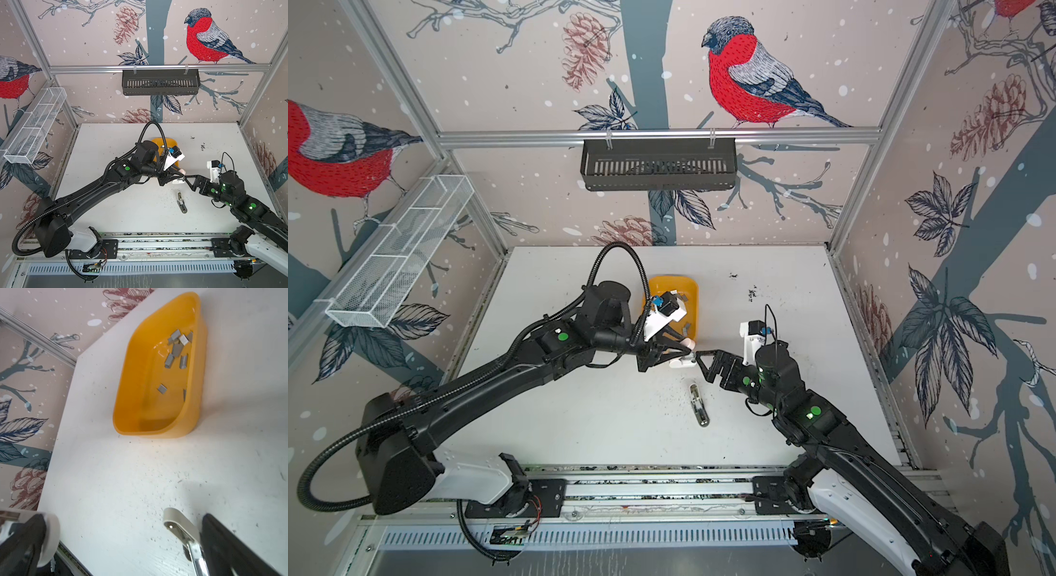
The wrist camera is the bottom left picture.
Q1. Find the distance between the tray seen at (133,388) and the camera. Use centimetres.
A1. 36.5 centimetres.

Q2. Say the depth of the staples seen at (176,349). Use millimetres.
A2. 346 millimetres.

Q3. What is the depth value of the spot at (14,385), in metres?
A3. 0.627 metres.

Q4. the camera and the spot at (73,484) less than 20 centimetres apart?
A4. No.

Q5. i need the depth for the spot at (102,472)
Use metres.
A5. 0.405 metres.

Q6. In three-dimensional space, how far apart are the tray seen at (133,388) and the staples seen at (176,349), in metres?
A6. 0.115 metres.

